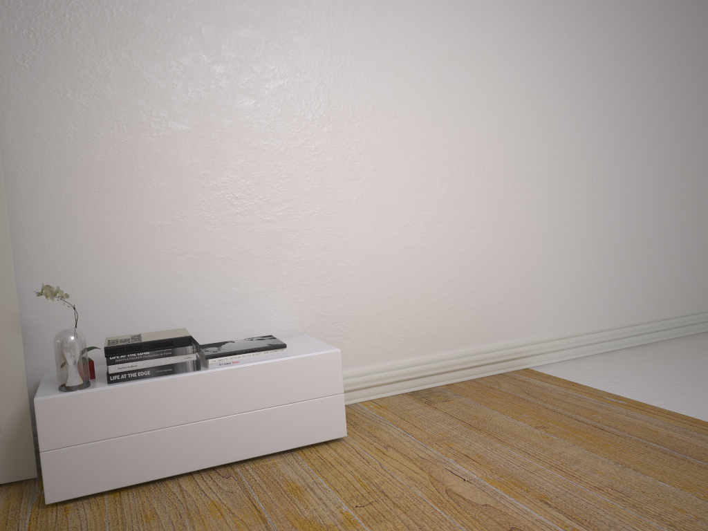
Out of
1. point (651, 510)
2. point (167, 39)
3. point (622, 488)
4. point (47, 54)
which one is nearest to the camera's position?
point (651, 510)

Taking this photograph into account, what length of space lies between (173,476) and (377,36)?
7.85ft

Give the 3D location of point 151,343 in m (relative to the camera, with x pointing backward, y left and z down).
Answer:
(-2.42, 0.90, 0.30)

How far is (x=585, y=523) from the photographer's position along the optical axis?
6.25 ft

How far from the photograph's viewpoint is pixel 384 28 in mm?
3321

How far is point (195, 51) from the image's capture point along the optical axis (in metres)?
2.91

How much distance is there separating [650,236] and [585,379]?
4.29 ft

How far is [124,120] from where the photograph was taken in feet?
9.17

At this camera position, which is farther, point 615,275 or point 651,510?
point 615,275

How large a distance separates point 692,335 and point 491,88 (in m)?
2.39

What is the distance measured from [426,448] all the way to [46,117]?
7.15ft

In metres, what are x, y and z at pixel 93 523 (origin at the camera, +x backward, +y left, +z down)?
(-2.13, 0.99, 0.90)

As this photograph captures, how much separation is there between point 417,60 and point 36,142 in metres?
1.96

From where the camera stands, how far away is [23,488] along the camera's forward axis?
8.14 ft

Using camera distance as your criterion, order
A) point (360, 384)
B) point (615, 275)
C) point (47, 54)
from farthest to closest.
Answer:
point (615, 275) > point (360, 384) > point (47, 54)

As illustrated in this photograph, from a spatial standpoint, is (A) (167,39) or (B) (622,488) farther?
(A) (167,39)

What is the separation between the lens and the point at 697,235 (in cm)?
443

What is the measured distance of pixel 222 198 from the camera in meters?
2.99

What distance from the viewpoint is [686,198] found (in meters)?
4.36

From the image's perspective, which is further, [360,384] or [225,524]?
[360,384]

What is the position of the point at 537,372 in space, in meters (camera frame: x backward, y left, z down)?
(-3.70, -0.96, 0.64)

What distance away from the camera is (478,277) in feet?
12.0

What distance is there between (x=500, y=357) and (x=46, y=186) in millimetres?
2575
